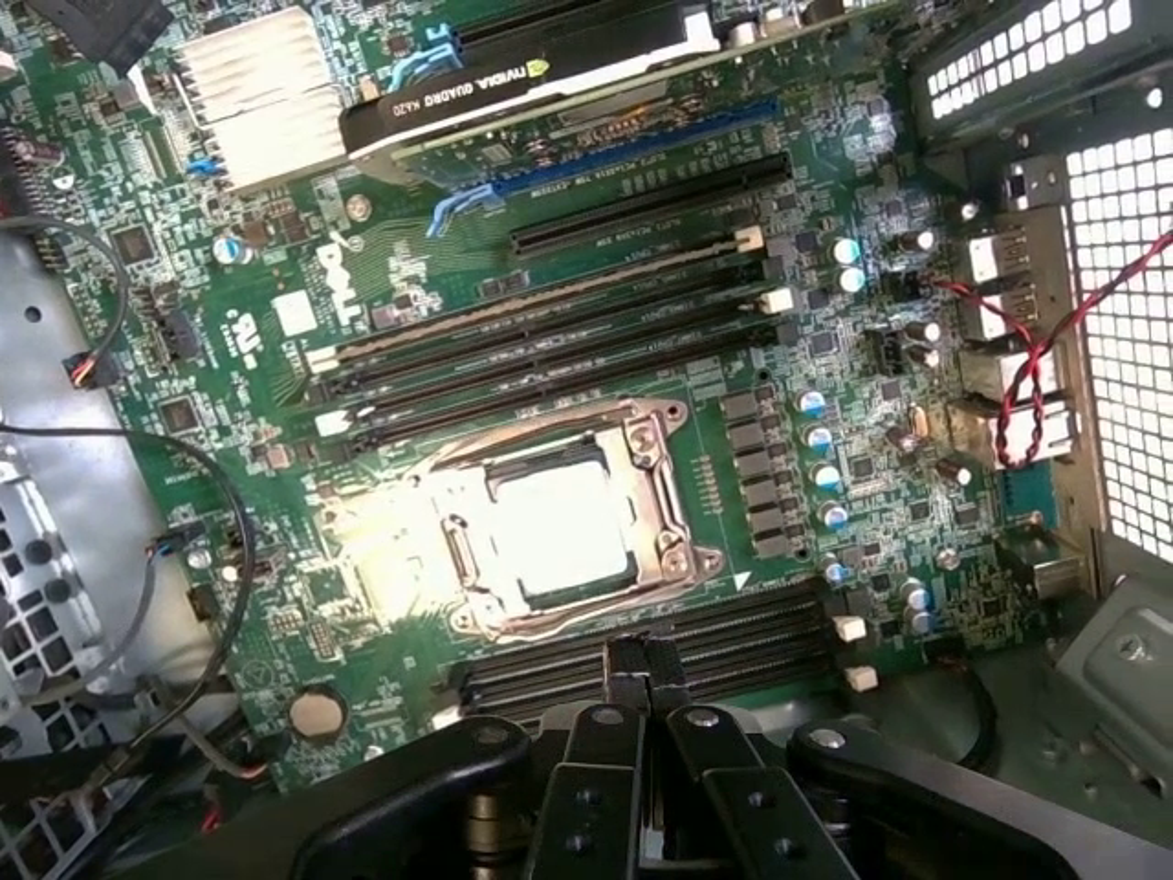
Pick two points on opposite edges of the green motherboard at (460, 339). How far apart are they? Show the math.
Real size ≈ 28.9 cm
Endpoints: (115, 404), (948, 249)
Size in the image = √((948 - 115)² + (404 - 249)²) = 847 px
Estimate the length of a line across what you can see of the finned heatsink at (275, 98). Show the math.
Real size ≈ 4.4 cm
Endpoints: (200, 123), (331, 80)
Size in the image = √((331 - 200)² + (123 - 80)²) = 138 px
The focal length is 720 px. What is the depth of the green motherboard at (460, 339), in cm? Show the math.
Distance = focal length × real size / size in the image = 720 × 28.9 / 847 = 24.6 cm
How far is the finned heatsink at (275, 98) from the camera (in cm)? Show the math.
Distance = focal length × real size / size in the image = 720 × 4.4 / 138 = 23.0 cm
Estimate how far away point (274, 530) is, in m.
0.263
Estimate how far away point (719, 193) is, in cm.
22.0
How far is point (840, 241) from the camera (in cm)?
22.8
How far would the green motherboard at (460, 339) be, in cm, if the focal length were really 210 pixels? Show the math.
Distance = focal length × real size / size in the image = 210 × 28.9 / 847 = 7.2 cm
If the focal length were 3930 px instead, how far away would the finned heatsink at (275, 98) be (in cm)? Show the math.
Distance = focal length × real size / size in the image = 3930 × 4.4 / 138 = 125.3 cm
